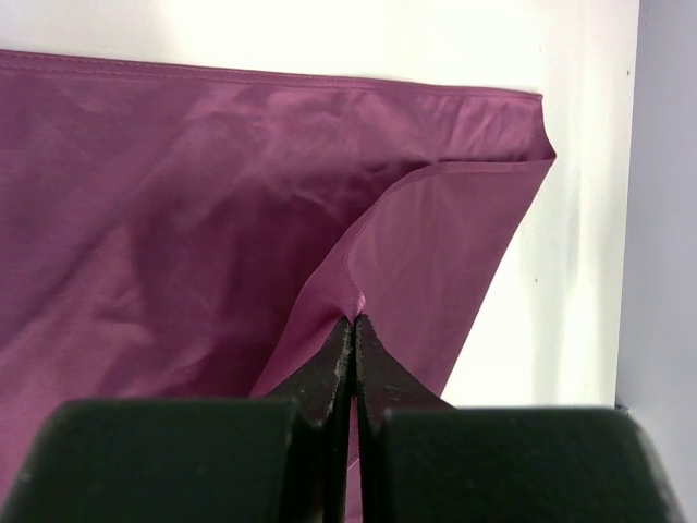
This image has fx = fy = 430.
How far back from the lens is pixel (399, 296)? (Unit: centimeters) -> Roughly 29.6 centimeters
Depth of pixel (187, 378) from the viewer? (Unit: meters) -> Roughly 0.212 meters
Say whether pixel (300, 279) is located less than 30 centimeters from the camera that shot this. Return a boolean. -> True
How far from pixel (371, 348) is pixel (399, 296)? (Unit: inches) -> Roughly 7.5 inches
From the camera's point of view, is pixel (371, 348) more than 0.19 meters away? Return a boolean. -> False
